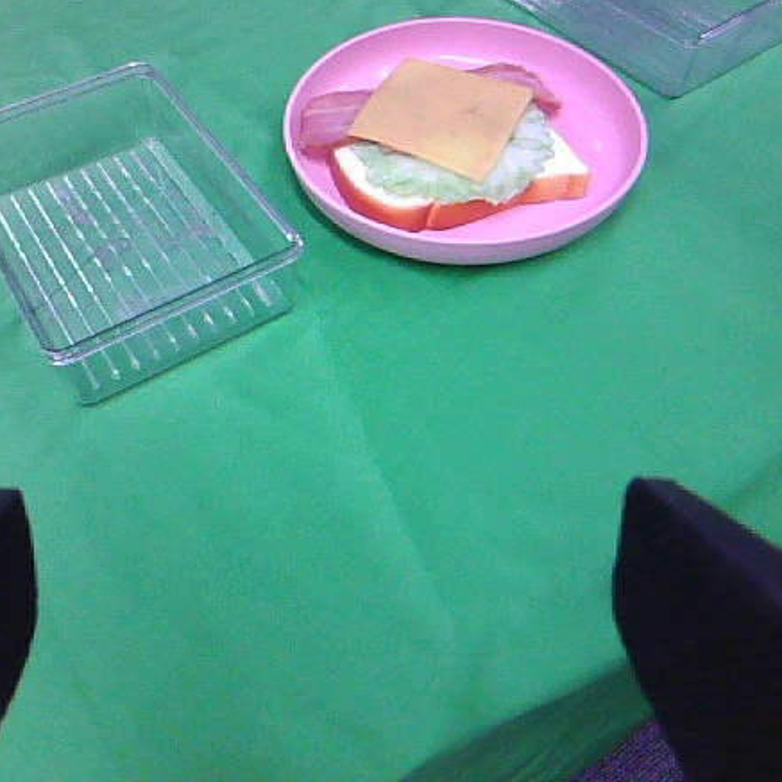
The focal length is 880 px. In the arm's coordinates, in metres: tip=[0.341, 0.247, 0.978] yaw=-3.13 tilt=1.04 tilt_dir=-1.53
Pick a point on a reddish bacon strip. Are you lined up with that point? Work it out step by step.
Reddish bacon strip: pixel (328, 115)
Spot straight below the gripper: below the image
Error right in the image ~ 0.000 m
Error up in the image ~ 0.376 m
Image right, in the arm's axes = (cos(yaw), sin(yaw)) = (cos(-3.13), sin(-3.13)) = (-1.000, -0.012)
Image up, in the arm's axes = (-sin(yaw), cos(yaw)) = (0.012, -1.000)
Move = error right * image right + error up * image up = 0.000 * (-1.000, -0.012) + 0.376 * (0.012, -1.000) = (0.005, -0.376) m
New position = tip + move = (0.341, 0.247) + (0.005, -0.376) = (0.346, -0.129) m
Length of the move = sqrt(0.005**2 + (-0.376)**2) = 0.376 m
Lined up (within 0.02 m)? 0.376 >= 0.02, so no
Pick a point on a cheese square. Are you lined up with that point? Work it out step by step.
Cheese square: pixel (435, 111)
Spot straight below the gripper: below the image
Error right in the image ~ 0.063 m
Error up in the image ~ 0.368 m
Image right, in the arm's axes = (cos(yaw), sin(yaw)) = (cos(-3.13), sin(-3.13)) = (-1.000, -0.012)
Image up, in the arm's axes = (-sin(yaw), cos(yaw)) = (0.012, -1.000)
Move = error right * image right + error up * image up = 0.063 * (-1.000, -0.012) + 0.368 * (0.012, -1.000) = (-0.059, -0.369) m
New position = tip + move = (0.341, 0.247) + (-0.059, -0.369) = (0.282, -0.122) m
Length of the move = sqrt((-0.059)**2 + (-0.369)**2) = 0.374 m
Lined up (within 0.02 m)? 0.374 >= 0.02, so no
